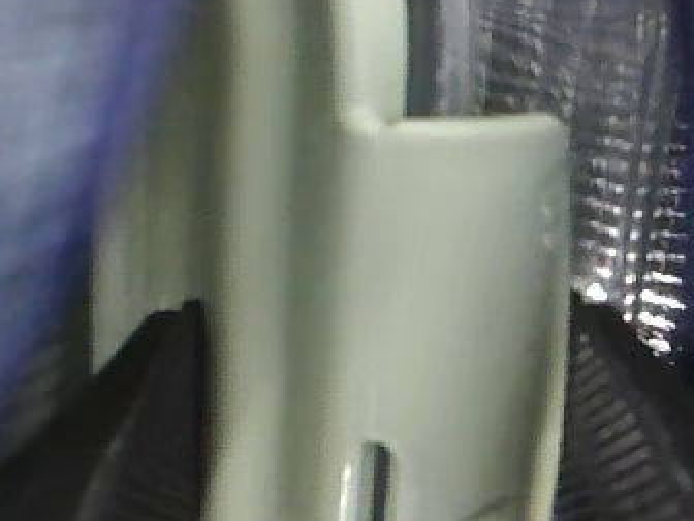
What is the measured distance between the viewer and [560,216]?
9.7cm

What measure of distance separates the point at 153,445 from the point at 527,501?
0.127ft

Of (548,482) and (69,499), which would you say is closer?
(69,499)

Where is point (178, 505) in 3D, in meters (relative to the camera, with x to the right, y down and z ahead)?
(-0.017, 0.024, 0.105)

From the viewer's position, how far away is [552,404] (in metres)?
0.11

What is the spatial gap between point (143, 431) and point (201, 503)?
0.087 feet

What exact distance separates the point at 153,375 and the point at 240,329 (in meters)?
0.01

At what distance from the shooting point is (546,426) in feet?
0.35

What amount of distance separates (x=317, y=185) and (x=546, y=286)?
2.5 centimetres

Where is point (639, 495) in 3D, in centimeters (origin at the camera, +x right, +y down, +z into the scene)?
(2.5, 2.0, 8.7)

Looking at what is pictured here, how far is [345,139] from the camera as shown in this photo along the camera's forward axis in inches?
3.39

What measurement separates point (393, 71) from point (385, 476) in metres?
0.04

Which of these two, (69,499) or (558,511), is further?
(558,511)

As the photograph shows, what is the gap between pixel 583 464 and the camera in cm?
10.4

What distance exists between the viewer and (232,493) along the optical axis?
111 mm

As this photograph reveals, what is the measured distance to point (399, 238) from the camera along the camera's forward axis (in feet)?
0.29

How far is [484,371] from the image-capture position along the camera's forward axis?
9.7 centimetres

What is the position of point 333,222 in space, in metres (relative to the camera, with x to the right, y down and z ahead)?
(-0.001, -0.003, 0.090)

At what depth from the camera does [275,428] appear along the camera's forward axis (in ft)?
0.34
